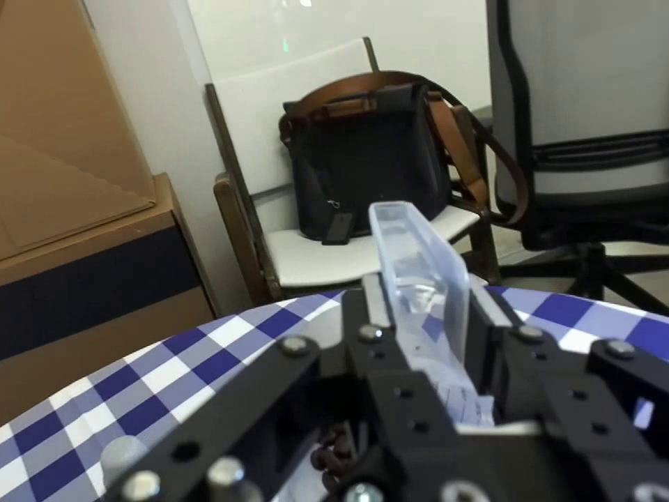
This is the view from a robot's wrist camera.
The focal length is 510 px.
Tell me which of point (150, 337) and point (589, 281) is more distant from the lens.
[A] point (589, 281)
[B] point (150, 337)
[A]

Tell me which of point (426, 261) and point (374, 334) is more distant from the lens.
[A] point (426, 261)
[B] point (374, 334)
[A]

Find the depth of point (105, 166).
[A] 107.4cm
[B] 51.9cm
[A]

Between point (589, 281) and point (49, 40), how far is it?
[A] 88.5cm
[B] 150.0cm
[B]

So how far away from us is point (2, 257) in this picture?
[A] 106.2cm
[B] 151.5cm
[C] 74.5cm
[A]

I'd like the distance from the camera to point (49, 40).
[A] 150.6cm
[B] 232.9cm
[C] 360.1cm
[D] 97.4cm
[D]

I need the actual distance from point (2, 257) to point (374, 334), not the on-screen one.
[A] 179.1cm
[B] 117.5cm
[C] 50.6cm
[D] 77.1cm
[B]

